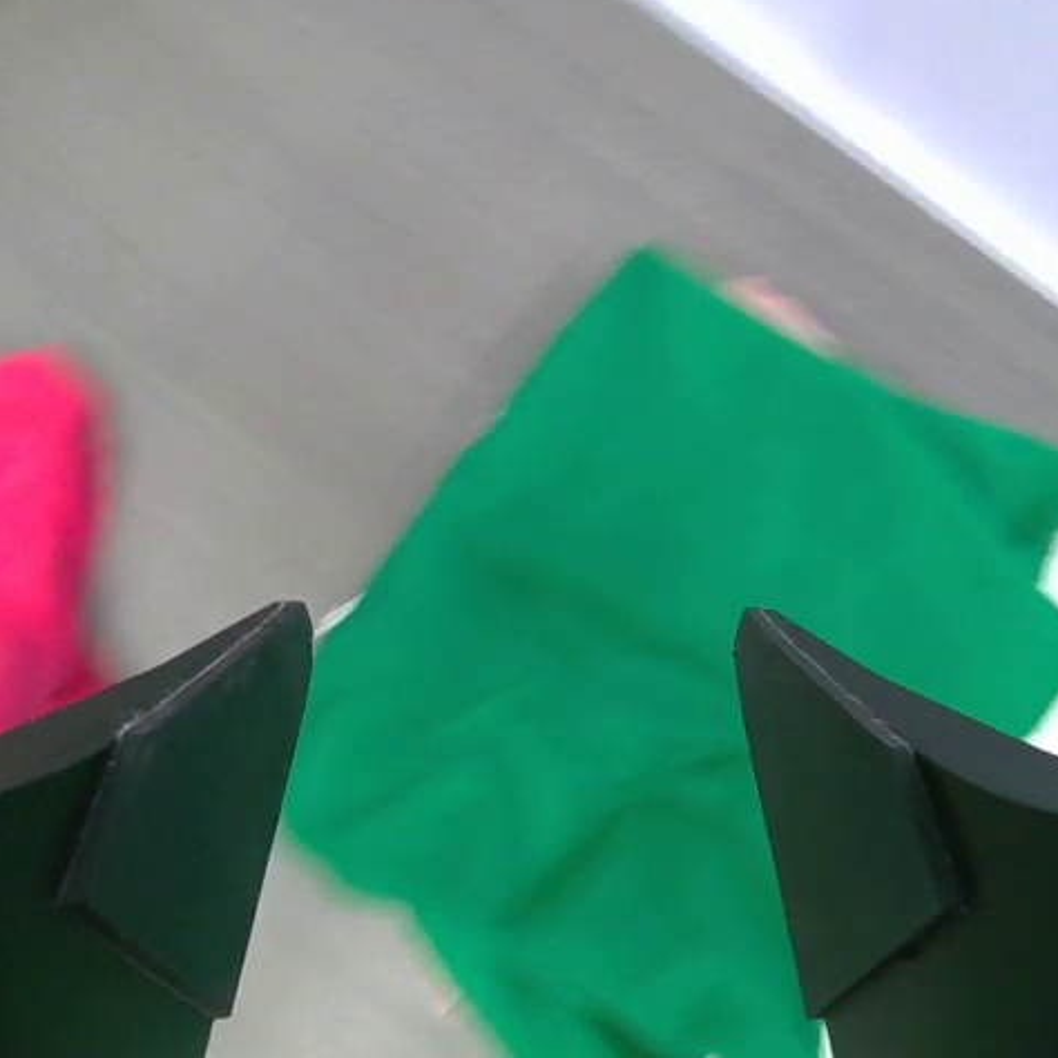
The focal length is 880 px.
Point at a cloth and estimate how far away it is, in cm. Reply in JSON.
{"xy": [523, 766], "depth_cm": 26.1}
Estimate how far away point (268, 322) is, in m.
0.365
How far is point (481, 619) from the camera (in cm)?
27.1
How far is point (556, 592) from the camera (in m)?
0.274
